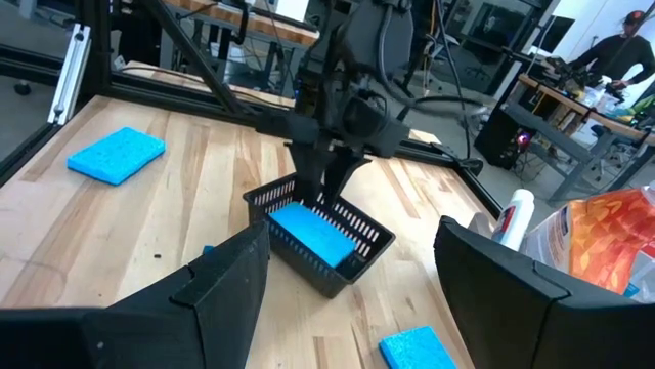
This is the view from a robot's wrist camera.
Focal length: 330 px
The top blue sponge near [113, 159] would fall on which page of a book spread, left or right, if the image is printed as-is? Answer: left
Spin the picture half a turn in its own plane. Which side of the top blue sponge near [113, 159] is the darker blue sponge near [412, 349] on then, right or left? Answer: left
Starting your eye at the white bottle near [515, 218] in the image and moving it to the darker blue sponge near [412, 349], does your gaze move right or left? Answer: left
